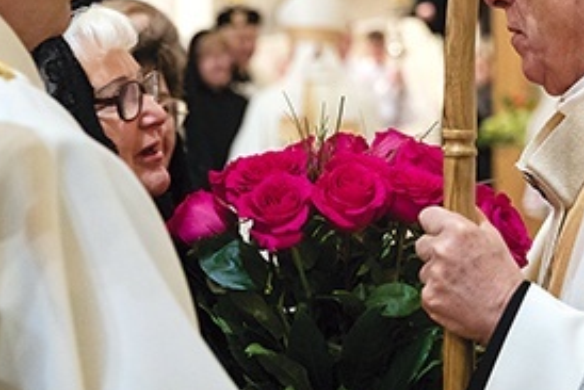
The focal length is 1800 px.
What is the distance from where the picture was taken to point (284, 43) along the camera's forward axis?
19.7 meters

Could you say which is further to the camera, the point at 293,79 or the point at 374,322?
the point at 293,79

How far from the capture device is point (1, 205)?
190 cm

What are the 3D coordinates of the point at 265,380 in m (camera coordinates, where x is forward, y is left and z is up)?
(3.02, 0.04, -0.31)

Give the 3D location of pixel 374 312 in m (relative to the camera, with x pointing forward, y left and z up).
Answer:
(2.98, -0.13, -0.19)

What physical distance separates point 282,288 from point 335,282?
0.09m

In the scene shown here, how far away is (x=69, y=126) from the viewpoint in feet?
6.59

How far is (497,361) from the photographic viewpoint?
9.81ft

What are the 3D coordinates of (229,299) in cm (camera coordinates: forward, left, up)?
(302, 11, -17)

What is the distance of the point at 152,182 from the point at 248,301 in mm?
939

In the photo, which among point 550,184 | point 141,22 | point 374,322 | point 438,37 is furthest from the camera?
point 438,37

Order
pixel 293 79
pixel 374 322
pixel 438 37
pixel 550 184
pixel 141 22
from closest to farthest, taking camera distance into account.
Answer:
pixel 374 322, pixel 550 184, pixel 141 22, pixel 293 79, pixel 438 37

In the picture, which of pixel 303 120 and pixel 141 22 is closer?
pixel 303 120

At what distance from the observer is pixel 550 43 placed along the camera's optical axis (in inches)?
136

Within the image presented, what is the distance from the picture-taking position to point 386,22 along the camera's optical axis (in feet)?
63.4

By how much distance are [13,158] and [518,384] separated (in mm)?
1325

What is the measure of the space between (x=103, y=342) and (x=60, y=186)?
175 millimetres

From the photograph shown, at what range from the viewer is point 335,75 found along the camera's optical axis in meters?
15.5

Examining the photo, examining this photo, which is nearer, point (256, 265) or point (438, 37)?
point (256, 265)

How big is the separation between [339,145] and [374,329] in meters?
0.36

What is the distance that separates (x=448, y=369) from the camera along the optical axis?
3.02 m

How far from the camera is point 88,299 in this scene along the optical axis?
1.94m

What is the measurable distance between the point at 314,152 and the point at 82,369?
4.31 ft
